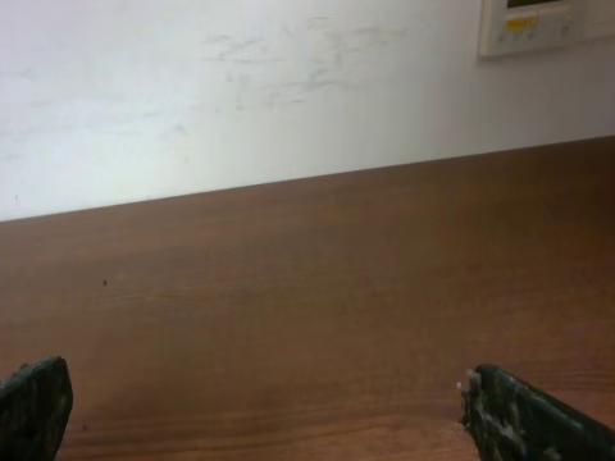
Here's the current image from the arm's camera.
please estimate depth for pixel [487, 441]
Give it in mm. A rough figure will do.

About 90mm

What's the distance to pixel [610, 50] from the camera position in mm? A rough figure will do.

About 598mm

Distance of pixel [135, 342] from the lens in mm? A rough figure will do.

About 350mm

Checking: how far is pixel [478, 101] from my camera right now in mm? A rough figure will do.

About 607mm

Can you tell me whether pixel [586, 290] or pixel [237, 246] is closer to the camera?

Pixel [586, 290]

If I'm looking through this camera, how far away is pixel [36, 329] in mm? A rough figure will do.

About 373mm

